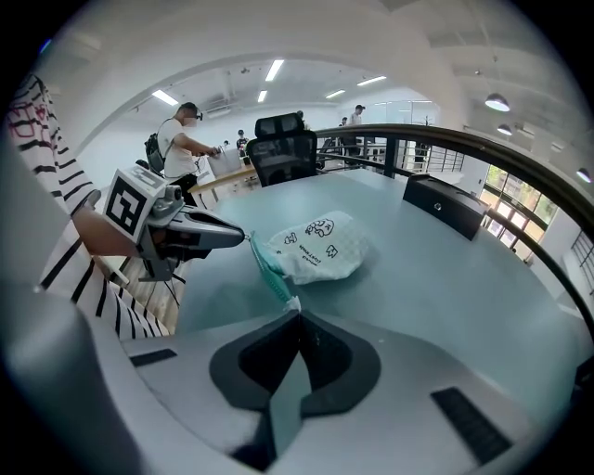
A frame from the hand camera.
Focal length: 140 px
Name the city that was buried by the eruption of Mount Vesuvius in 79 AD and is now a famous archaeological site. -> The city was Pompeii.
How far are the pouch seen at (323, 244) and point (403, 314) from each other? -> 15.5 centimeters
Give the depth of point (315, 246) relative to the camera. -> 22.2 centimeters
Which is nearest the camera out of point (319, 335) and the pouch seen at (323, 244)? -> point (319, 335)
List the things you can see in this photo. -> A white and teal pouch, a black box, a table, two grippers, an office chair, a railing, ceiling lights and several people are in view.
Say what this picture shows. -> It shows a fisheye view of two grippers at a table with a white and teal pouch on it, in a bright room with people in the background.
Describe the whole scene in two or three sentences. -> A pale table in a bright, white-walled room holds a white drawstring pouch with a teal edge and a black box. A second gripper with a black-and-white marker on it reaches in from the left, beside someone in striped clothing. Behind the table are a black mesh office chair, a dark railing and several people.
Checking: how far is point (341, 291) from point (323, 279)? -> 3.4 centimeters
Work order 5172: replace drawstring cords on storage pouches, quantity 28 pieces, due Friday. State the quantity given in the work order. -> 28 pieces
